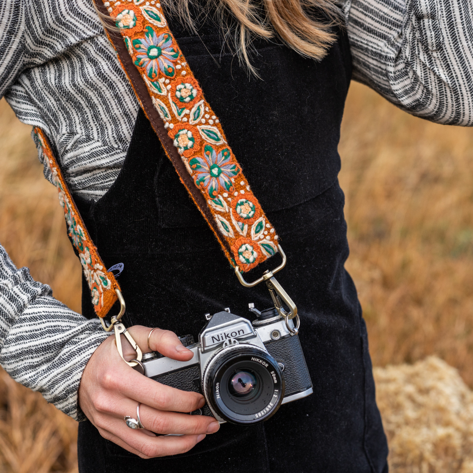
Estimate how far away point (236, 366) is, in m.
1.01
